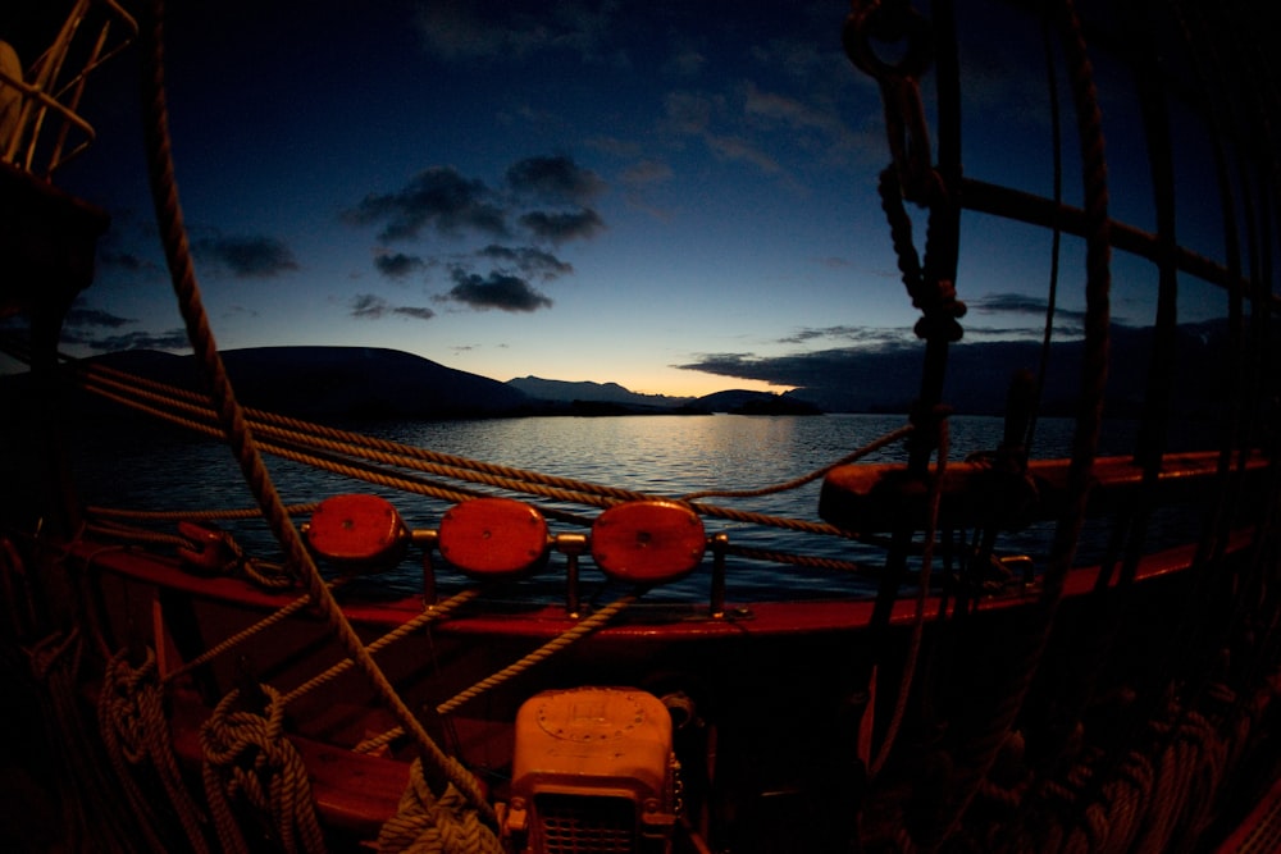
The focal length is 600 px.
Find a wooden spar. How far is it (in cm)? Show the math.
Location: (1007, 489)
Edge pixels: (819, 505), (1268, 462)
Apparent size = sqrt((1268 - 819)^2 + (505 - 462)^2) = 451 px
True size: about 130.0 cm
Depth = focal length * true size / apparent size = 600 * 130.0 / 451 = 172.9 cm
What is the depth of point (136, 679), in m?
2.52
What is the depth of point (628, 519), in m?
2.33
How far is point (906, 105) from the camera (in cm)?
147.8
